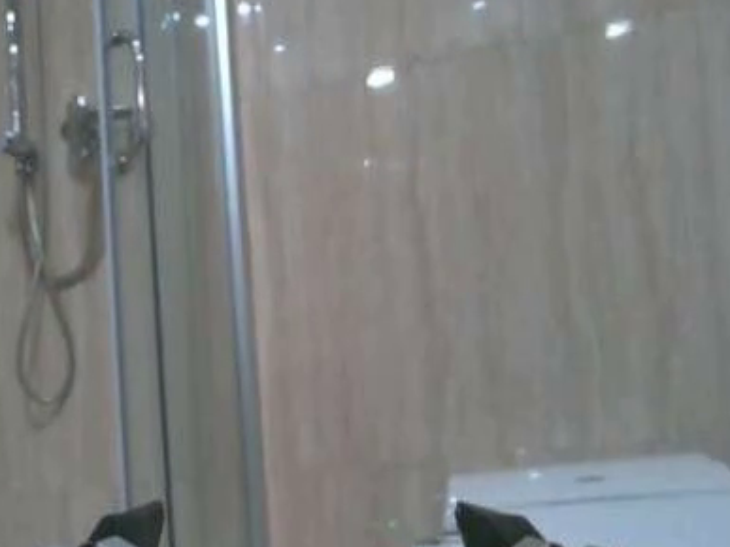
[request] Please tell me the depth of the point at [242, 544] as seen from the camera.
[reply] 49.8 in
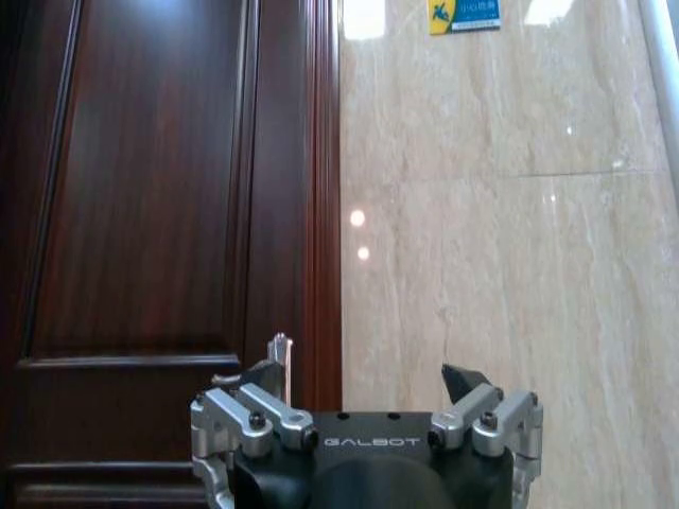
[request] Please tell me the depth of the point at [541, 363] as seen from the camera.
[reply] 20.4 in
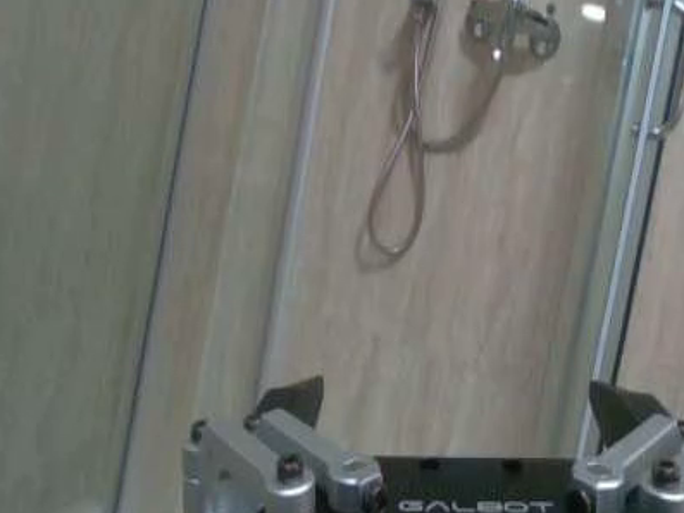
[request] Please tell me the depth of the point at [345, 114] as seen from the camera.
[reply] 52.6 in
